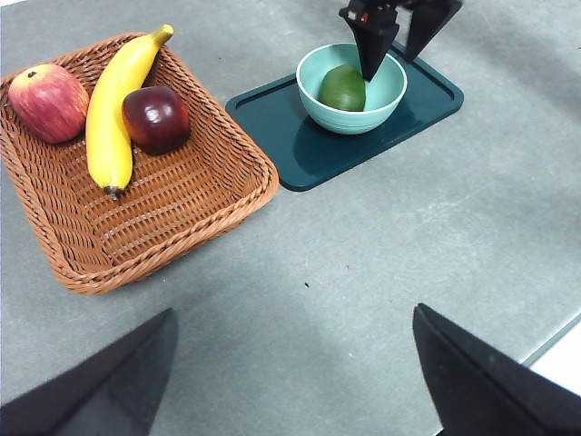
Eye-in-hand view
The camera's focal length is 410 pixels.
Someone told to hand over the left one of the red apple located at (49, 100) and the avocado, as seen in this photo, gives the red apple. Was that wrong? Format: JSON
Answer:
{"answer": "no"}
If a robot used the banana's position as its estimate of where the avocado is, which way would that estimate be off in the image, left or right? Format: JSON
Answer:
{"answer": "left"}
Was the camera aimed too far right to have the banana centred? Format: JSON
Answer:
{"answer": "yes"}
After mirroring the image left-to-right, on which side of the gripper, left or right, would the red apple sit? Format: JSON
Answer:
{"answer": "right"}
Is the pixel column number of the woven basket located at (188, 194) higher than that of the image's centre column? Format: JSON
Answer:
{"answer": "no"}
